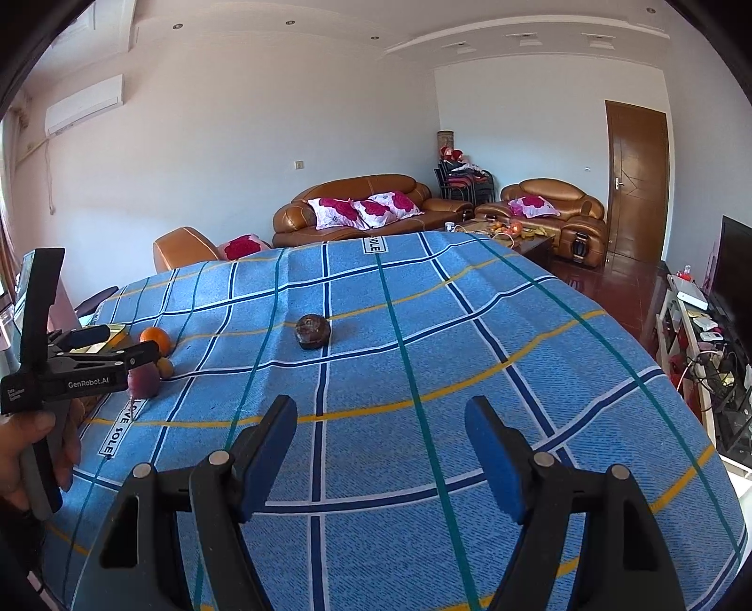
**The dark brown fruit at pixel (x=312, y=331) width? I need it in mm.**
39 mm

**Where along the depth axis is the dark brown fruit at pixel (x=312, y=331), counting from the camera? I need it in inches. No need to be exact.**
12 in

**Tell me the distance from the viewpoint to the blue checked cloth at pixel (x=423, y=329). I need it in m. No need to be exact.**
0.29 m

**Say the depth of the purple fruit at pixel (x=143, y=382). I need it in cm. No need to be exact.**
23 cm

